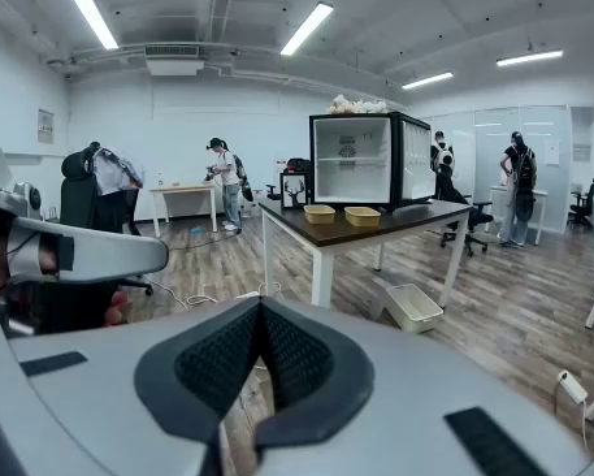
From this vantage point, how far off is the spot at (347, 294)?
Somewhere near 1.618 meters.
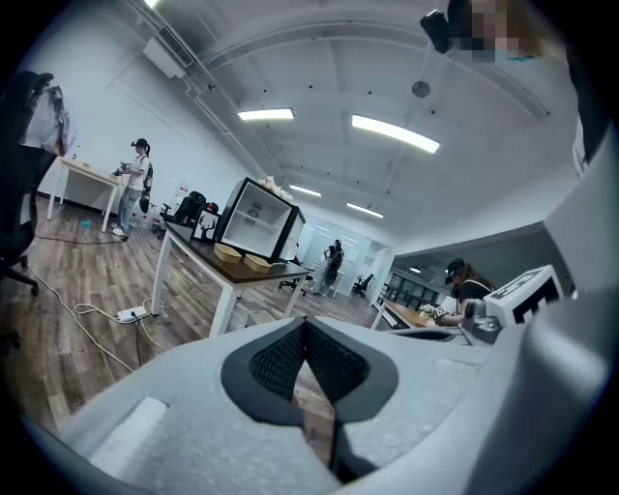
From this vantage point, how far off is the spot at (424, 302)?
Somewhere near 3.689 meters.
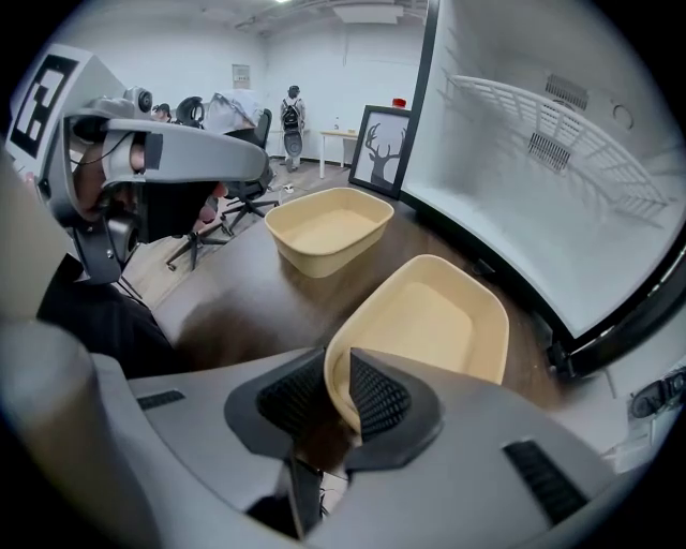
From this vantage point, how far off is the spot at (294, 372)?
Somewhere near 0.073 meters.
